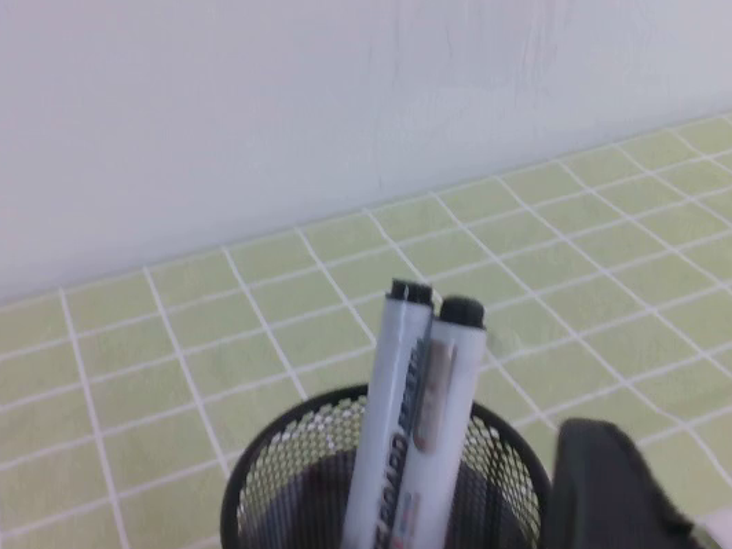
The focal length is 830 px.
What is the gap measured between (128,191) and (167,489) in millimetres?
191

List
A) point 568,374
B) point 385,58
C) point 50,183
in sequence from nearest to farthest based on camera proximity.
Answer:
point 568,374
point 50,183
point 385,58

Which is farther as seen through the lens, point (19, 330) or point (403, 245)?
point (403, 245)

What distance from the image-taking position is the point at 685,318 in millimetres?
442

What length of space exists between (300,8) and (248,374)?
201 millimetres

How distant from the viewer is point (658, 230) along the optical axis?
0.512 metres

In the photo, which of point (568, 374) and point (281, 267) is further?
point (281, 267)

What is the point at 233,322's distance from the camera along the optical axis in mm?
462

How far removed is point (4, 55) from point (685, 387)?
366 millimetres

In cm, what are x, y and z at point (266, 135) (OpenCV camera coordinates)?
(-5.9, -8.3, 50.0)

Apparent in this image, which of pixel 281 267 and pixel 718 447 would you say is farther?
pixel 281 267

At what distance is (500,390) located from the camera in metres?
0.406

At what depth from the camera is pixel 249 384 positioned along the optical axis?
0.421 m

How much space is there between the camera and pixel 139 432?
397mm

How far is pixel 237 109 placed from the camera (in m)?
0.482

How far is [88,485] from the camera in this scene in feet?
1.223

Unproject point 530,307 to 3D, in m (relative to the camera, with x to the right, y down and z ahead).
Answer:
(0.090, 0.018, 0.458)

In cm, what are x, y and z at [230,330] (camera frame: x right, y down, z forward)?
(-7.4, 3.1, 45.6)

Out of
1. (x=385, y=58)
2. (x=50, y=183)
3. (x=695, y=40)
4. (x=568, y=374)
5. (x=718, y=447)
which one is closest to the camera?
(x=718, y=447)

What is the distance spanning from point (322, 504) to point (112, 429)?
17.0 cm

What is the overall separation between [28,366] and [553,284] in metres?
0.290

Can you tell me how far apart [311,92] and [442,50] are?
8.6 cm

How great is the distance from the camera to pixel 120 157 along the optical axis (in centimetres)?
47.0
